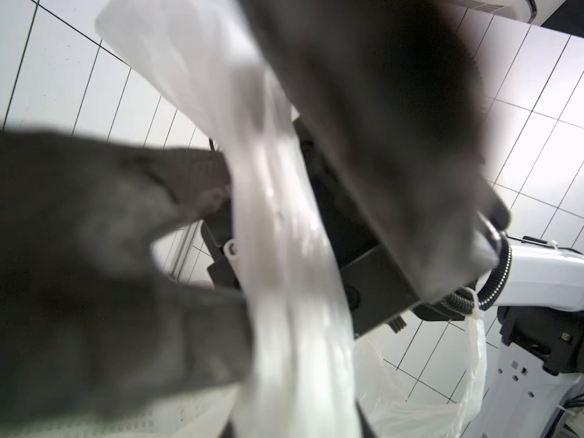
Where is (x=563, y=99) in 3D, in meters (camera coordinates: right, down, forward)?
(0.621, -0.258, 0.578)

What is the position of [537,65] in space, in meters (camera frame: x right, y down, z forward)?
(0.572, -0.337, 0.587)

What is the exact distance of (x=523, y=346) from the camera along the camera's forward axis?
30.2cm

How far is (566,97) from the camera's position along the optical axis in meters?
0.577

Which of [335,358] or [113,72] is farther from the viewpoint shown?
[113,72]

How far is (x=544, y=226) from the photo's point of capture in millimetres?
586

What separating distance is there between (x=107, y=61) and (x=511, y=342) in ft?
2.329

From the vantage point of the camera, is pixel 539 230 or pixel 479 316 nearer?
pixel 479 316

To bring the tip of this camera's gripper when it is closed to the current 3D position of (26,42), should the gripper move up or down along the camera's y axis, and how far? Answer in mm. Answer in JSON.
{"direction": "up", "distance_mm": 266}

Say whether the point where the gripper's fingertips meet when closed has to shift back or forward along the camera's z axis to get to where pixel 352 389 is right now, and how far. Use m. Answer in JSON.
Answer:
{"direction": "back", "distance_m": 0.028}

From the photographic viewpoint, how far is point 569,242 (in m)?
0.578

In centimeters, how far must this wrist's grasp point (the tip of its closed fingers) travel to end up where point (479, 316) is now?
15.7

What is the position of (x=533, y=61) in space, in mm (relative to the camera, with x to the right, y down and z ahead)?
(564, -346, 589)

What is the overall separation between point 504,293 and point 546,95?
25.22 inches

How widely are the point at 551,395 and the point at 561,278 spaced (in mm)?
164

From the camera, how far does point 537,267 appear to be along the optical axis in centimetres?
22.3

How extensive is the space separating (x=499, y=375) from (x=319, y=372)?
1.328 feet

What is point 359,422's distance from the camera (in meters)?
0.061

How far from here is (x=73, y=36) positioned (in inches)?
13.94

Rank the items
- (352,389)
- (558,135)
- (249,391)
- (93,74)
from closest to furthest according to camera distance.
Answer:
(249,391) → (352,389) → (93,74) → (558,135)

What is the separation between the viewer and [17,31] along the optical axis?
304 mm

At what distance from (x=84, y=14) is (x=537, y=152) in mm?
917

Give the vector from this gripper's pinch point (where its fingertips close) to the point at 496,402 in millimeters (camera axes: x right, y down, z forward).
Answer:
(272, 177, 235)

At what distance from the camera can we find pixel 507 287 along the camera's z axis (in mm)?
215

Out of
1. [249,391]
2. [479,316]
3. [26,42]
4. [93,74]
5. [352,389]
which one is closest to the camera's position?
[249,391]

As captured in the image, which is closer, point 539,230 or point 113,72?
point 113,72

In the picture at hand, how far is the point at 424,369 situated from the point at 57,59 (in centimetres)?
94.4
